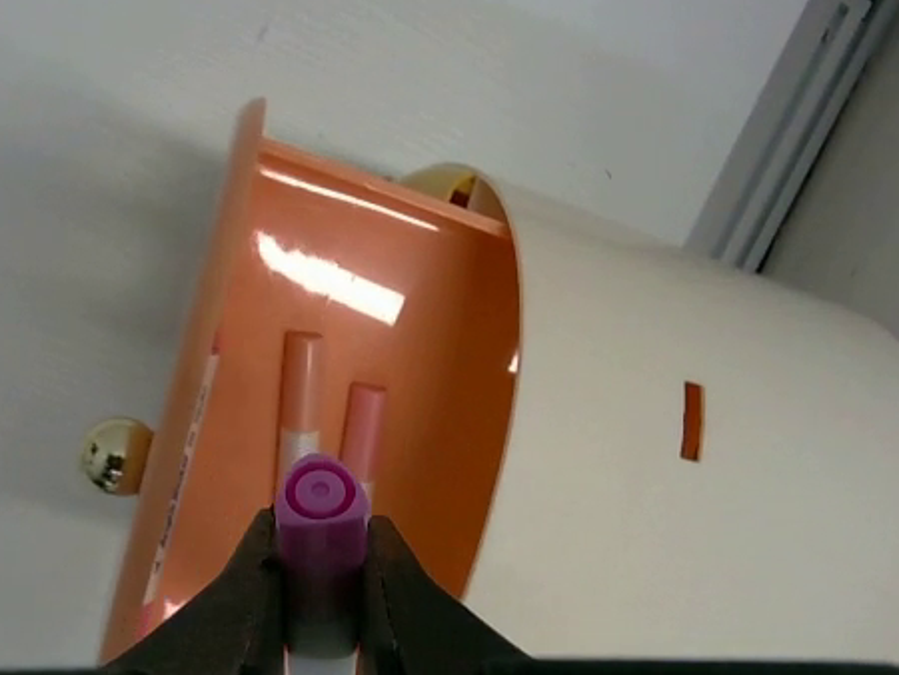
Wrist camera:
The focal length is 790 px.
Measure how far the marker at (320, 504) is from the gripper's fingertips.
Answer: 4 cm
